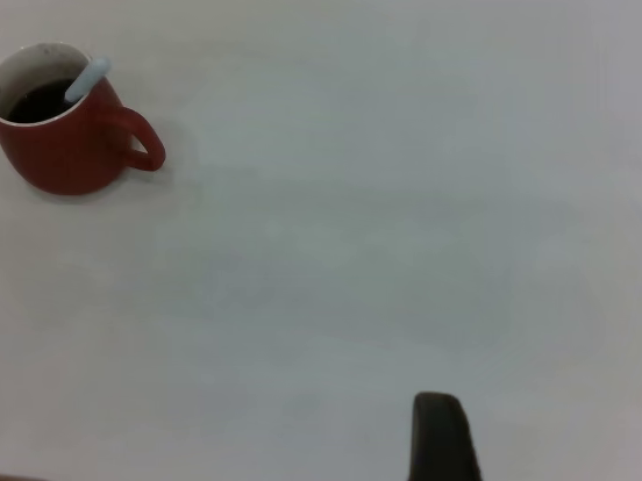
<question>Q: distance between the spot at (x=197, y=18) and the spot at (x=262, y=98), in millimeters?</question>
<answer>Looks like 115 millimeters.</answer>
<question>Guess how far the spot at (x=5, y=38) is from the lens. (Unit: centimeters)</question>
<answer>It's 66.0 centimeters away.</answer>
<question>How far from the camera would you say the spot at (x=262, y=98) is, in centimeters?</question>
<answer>Depth: 62.5 centimeters.</answer>
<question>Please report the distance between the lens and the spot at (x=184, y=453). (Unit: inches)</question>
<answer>About 18.9 inches.</answer>
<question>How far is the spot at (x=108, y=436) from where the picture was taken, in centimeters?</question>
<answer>About 48.5 centimeters.</answer>
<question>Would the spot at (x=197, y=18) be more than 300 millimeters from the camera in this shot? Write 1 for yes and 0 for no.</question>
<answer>1</answer>
